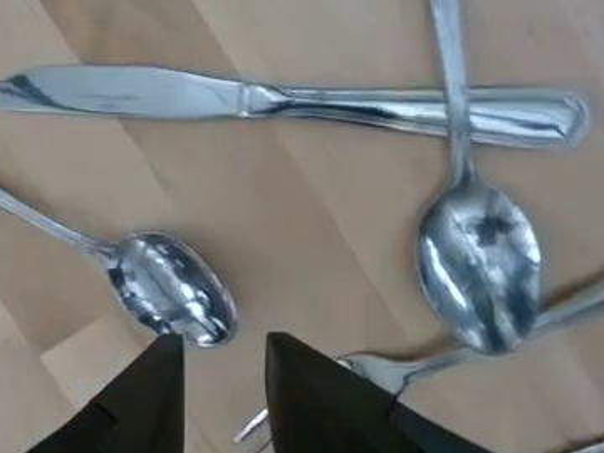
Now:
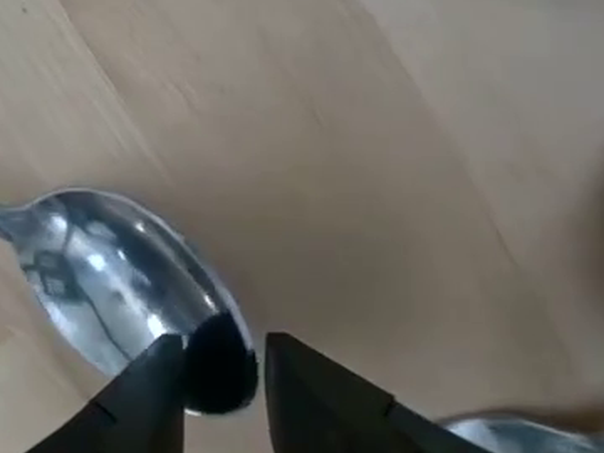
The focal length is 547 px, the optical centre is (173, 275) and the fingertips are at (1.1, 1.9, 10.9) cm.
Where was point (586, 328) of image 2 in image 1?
[405, 308]
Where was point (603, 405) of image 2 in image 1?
[418, 348]
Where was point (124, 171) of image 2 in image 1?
[166, 224]
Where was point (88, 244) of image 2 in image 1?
[148, 263]
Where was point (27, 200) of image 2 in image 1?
[113, 238]
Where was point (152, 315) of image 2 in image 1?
[182, 302]
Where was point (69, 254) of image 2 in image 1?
[137, 269]
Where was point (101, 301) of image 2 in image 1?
[154, 294]
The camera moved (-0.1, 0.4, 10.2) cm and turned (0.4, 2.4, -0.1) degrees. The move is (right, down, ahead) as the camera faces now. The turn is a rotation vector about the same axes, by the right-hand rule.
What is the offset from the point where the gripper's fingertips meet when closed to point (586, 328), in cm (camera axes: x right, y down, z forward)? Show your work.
Same point in image 1: (405, 308)
Lens distortion: small
With the camera's turn undone = (405, 308) rotated by (-0.4, -2.4, 0.1) degrees = (378, 312)
Parallax in x = 378 - 586 = -208 px
Pixels from centre = 378 - 173 = 205 px
Depth = (focal length · move right - pixels from centre · move ahead) / parallax = (547 · (-0.1) - 205 · 10.2) / (-208) = (-54.7 - 2091) / (-208) = -2145.7 / (-208) = 10.3 cm
Right of the camera = (x - centre x) · depth / focal length = (586 - 173) · 10.3 / 547 = 7.8 cm
Down from the camera = (y - centre y) · depth / focal length = (328 - 275) · 10.3 / 547 = 1.0 cm
From the fingertips = (right, down, depth) - fingertips = (7.8, 1.0, 10.3) - (1.1, 1.9, 10.9) = (6.7, -0.9, -0.6) cm
If I closed now, would that point be between the fingertips? no
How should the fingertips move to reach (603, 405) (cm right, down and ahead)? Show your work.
Same point in image 1: (418, 348)
Lens distortion: small
With the camera's turn undone = (418, 348) rotated by (-0.4, -2.4, 0.1) degrees = (391, 351)
Parallax in x = 391 - 603 = -212 px
Pixels from centre = 391 - 173 = 218 px
Depth = (focal length · move right - pixels from centre · move ahead) / parallax = (547 · (-0.1) - 218 · 10.2) / (-212) = (-54.7 - 2223.6) / (-212) = -2278.3 / (-212) = 10.7 cm
Right of the camera = (x - centre x) · depth / focal length = (603 - 173) · 10.7 / 547 = 8.4 cm
Down from the camera = (y - centre y) · depth / focal length = (405 - 275) · 10.7 / 547 = 2.5 cm
From the fingertips = (right, down, depth) - fingertips = (8.4, 2.5, 10.7) - (1.1, 1.9, 10.9) = (7.3, 0.6, -0.2) cm
If I closed now, would that point be between the fingertips? no
